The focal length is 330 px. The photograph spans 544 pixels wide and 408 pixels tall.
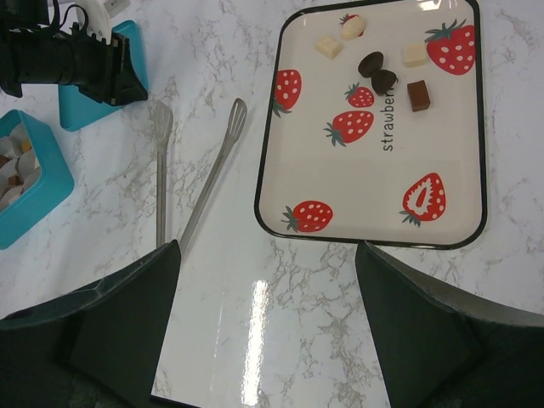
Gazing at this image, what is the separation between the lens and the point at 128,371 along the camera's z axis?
0.314ft

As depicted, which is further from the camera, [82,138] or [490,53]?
[82,138]

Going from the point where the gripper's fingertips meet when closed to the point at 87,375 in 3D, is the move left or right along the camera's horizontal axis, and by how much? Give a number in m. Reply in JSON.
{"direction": "left", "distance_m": 0.040}

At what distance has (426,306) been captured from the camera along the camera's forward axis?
3.23 inches

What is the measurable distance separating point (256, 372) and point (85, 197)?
1.283ft

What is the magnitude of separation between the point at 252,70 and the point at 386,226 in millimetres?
315

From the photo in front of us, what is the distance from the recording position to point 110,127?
1.886 feet

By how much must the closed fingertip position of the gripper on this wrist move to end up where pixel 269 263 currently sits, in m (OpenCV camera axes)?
(0.001, 0.055, 0.274)

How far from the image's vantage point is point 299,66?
489 mm

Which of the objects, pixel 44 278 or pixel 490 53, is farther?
pixel 44 278

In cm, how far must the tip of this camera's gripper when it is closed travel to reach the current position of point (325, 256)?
26.8

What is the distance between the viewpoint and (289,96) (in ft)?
1.576

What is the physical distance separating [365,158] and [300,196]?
0.095 m

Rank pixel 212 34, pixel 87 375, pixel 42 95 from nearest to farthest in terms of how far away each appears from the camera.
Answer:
pixel 87 375
pixel 212 34
pixel 42 95

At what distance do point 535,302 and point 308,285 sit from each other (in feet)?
0.757

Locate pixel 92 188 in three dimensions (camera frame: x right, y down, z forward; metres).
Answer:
(-0.296, -0.027, 0.548)

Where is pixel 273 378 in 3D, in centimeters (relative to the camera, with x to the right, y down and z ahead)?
(0.3, 20.2, 38.3)

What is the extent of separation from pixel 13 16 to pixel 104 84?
0.398ft

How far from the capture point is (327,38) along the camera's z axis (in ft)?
1.563

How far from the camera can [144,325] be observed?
0.353ft

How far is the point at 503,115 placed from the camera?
38.9cm

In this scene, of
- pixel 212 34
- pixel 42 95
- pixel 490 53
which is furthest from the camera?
pixel 42 95

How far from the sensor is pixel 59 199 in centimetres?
55.3

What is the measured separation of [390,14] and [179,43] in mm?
351

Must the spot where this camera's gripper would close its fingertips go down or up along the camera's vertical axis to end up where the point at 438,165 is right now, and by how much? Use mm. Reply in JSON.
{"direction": "up", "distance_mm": 67}

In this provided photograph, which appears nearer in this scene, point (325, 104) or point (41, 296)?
point (325, 104)

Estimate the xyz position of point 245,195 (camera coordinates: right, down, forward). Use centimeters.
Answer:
(-3.5, -1.3, 46.1)
